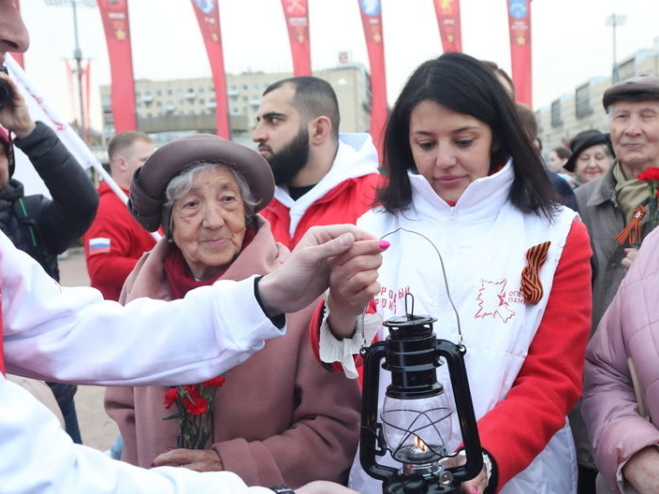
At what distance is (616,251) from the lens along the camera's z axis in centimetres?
355

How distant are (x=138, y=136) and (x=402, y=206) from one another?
545 centimetres

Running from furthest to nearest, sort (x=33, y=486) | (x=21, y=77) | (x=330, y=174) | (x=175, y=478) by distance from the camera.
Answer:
1. (x=330, y=174)
2. (x=21, y=77)
3. (x=175, y=478)
4. (x=33, y=486)

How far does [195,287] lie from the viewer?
8.52 feet

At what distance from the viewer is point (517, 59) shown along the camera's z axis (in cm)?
2335

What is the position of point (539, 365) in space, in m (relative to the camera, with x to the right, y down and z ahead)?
(0.66, 0.37, 2.13)

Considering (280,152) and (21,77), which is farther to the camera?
(280,152)

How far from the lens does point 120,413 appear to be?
261cm

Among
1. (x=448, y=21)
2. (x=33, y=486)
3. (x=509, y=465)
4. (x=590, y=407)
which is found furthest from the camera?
(x=448, y=21)

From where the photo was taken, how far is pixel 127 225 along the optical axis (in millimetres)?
5343

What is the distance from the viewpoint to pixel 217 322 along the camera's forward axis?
205 cm

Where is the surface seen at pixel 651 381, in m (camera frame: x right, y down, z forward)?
(0.99, 0.41, 2.07)

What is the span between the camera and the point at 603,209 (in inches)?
151

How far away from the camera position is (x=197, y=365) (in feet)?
6.71

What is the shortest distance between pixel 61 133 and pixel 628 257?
3.45m

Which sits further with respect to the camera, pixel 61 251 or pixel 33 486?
pixel 61 251

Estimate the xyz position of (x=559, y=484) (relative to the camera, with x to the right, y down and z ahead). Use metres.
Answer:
(0.74, 0.77, 2.17)

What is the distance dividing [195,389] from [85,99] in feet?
90.7

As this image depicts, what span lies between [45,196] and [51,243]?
320mm

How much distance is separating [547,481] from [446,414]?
0.44m

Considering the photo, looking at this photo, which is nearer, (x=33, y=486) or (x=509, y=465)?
(x=33, y=486)

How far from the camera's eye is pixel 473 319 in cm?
219

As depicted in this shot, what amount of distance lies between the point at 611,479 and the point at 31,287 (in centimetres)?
183
